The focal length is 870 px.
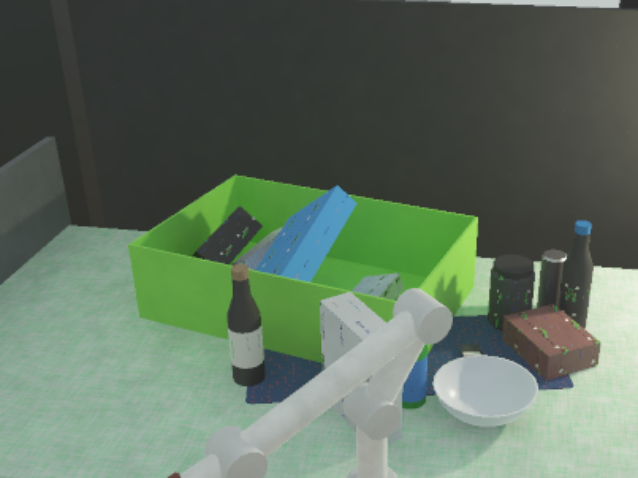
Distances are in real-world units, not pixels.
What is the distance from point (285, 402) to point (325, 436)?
336mm

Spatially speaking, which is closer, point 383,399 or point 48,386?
point 383,399

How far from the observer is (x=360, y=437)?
1262mm

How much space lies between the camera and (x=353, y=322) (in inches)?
55.19

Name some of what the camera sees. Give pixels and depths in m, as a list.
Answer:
- bowl (485, 390): 1.547 m
- jar (510, 288): 1.681 m
- bottle (577, 276): 1.665 m

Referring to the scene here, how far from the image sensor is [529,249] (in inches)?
87.49

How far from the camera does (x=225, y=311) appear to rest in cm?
171.9

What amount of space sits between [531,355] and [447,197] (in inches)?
27.18

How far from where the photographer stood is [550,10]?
6.418 ft

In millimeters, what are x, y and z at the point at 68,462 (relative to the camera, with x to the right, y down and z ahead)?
(-406, 366, 1436)

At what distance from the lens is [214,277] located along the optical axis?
169.6cm

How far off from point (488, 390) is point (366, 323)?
1.007ft

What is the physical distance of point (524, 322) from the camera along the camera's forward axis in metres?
1.661

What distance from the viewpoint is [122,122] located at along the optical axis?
2344mm

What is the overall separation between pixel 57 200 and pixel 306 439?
3.481ft

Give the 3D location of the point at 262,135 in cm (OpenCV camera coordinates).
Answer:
(-14.4, -26.5, 226.3)

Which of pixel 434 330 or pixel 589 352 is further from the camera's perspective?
pixel 589 352
